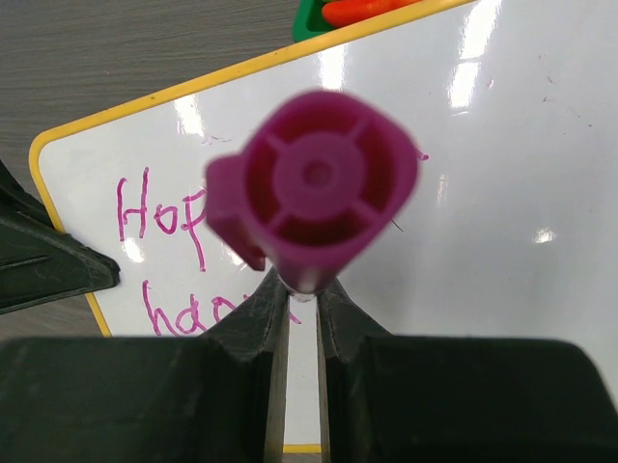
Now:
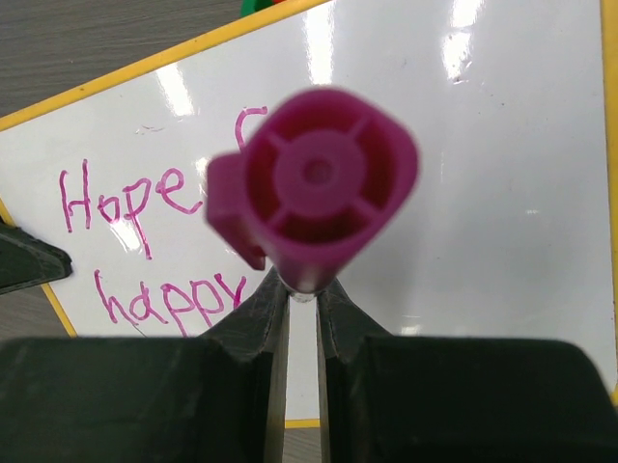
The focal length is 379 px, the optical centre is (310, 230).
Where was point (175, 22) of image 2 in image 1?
[215, 39]
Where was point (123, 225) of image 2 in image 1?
[178, 235]
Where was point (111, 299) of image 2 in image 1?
[157, 311]
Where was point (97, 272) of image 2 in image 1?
[145, 283]
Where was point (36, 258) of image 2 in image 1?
[85, 266]
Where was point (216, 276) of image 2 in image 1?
hidden
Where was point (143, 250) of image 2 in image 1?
[197, 261]
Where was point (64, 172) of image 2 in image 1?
[123, 179]
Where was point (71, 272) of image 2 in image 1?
[119, 282]
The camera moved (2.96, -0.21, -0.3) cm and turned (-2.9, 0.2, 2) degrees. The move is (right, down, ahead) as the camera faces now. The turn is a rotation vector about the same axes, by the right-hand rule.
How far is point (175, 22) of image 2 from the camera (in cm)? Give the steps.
Same point in image 1: (215, 39)
Lens distortion: small
Without the rotation = (215, 39) rotated by (2.9, -0.2, -2) degrees = (204, 18)
Shift in x = 204 − 175 = 29 px
Pixels from centre = 204 − 310 = -106 px
Depth = (focal length × move right − pixels from centre × move ahead) ÷ shift = (379 × 2.96 − (-106) × (-0.3)) ÷ 29 = (1121.84 − 31.8) ÷ 29 = 1090.04 ÷ 29 = 37.6 cm
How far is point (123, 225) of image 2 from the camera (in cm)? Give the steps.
Same point in image 1: (178, 235)
Lens distortion: small
Without the rotation = (178, 235) rotated by (2.9, -0.2, -2) degrees = (176, 220)
Shift in x = 176 − 123 = 53 px
Pixels from centre = 176 − 310 = -134 px
Depth = (focal length × move right − pixels from centre × move ahead) ÷ shift = (379 × 2.96 − (-134) × (-0.3)) ÷ 53 = (1121.84 − 40.2) ÷ 53 = 1081.64 ÷ 53 = 20.4 cm
